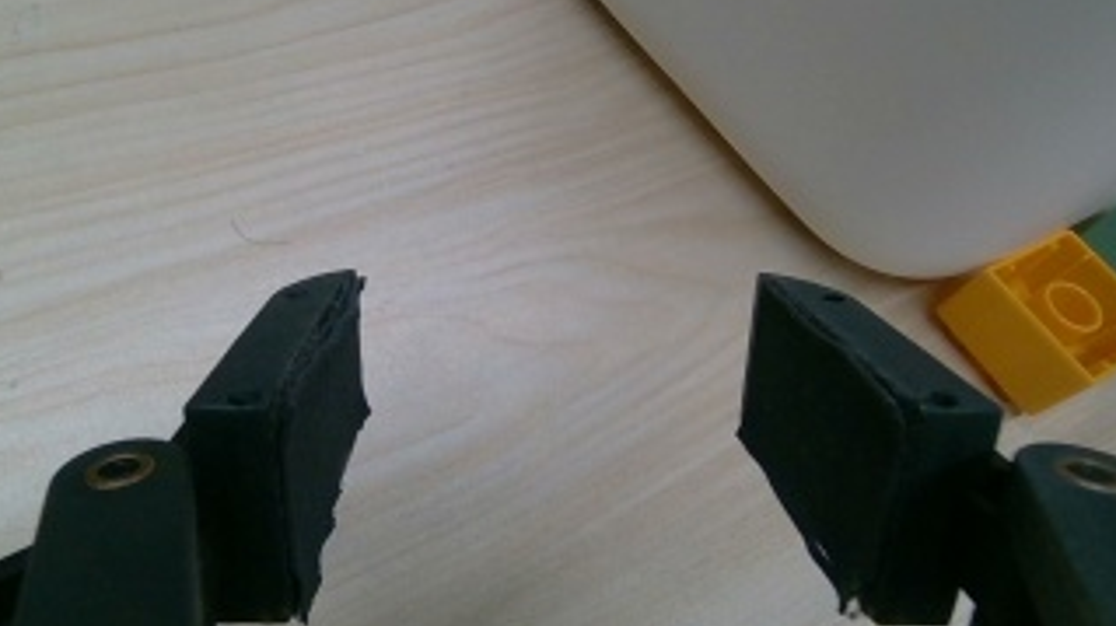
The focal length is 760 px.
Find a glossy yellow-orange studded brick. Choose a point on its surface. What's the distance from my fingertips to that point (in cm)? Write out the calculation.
Where the fingertips would meet: pixel (558, 344), depth: about 11.4 cm
Glossy yellow-orange studded brick: pixel (1051, 319), depth: about 16.8 cm
Ahead = object depth - fingertip depth = 16.8 - 11.4 = 5.4 cm
Right of the fingertips: about 11.5 cm
Down from the fingertips: about -0.2 cm
Total distance = sqrt(ahead^2 + right^2 + down^2) = sqrt(5.4^2 + 11.5^2 + (-0.2)^2) = 12.7 cm
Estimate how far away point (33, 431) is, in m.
0.146
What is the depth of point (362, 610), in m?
0.137
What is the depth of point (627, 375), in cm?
17.0
